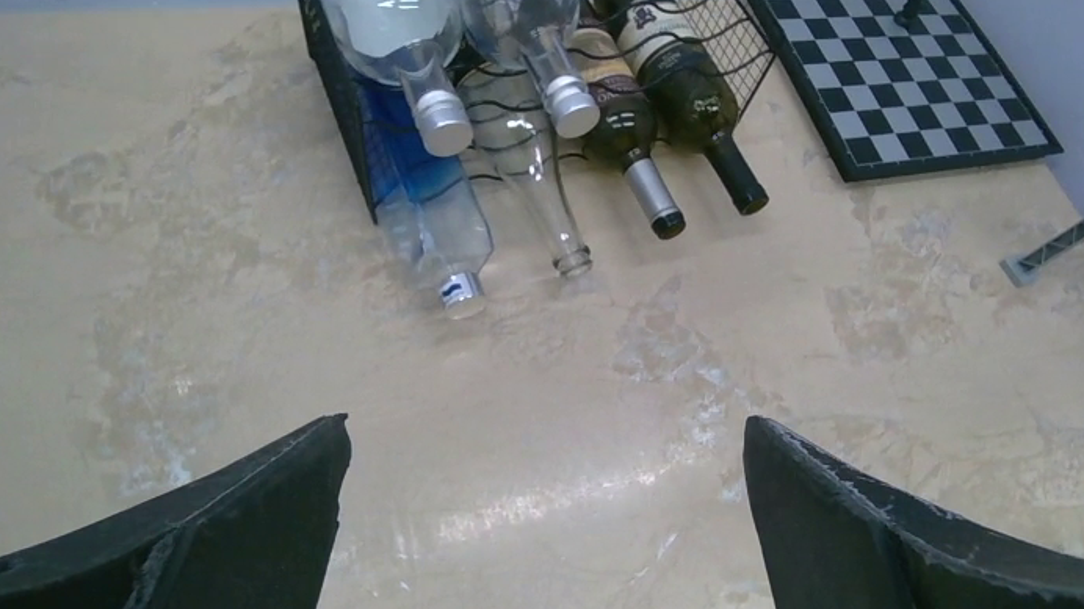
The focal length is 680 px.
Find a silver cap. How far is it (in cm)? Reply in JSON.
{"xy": [440, 111], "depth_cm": 43.1}
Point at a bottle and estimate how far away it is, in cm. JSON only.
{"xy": [690, 93], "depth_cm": 62.8}
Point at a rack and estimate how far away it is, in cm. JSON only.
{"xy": [730, 43], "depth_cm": 78.0}
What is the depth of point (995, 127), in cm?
79.0
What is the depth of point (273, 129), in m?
0.598
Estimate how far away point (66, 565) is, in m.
0.071
